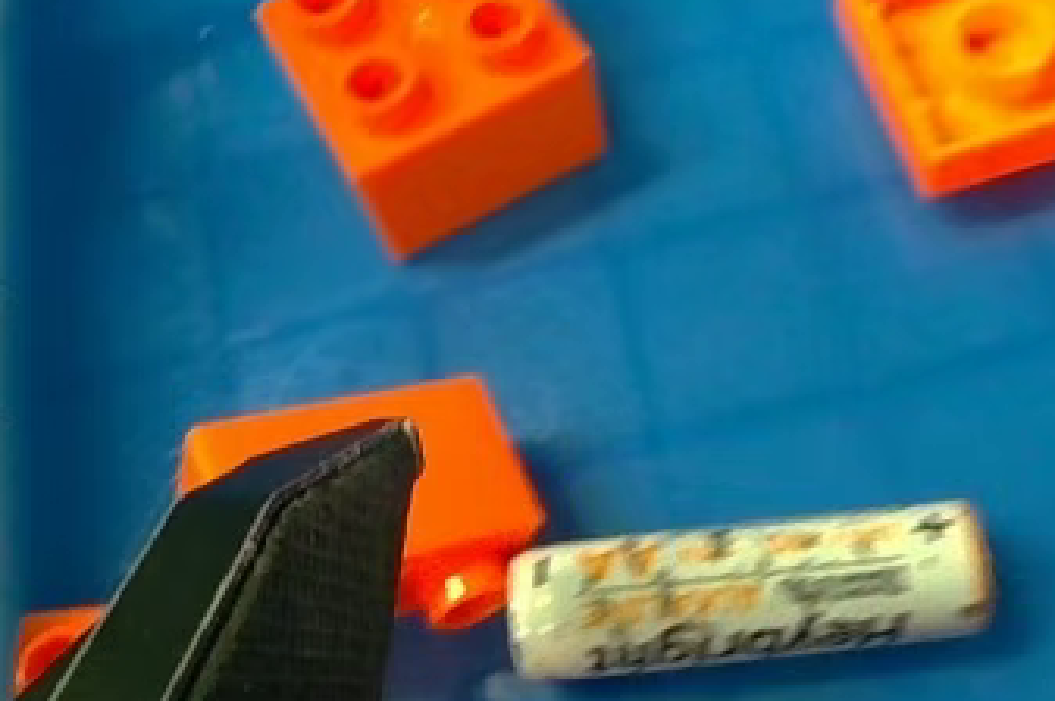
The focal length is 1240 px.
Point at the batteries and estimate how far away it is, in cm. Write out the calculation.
Pixel: (752, 589)
Opposite edges: (510, 618), (992, 567)
Span in pixels = sqrt((992 - 510)^2 + (618 - 567)^2) = 485 px
Physical span ≈ 5.1 cm
Depth = focal length * physical span / span in pixels = 1240 * 5.1 / 485 = 13.0 cm
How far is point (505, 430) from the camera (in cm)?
15.1
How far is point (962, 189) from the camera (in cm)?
16.1
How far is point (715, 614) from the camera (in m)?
0.130
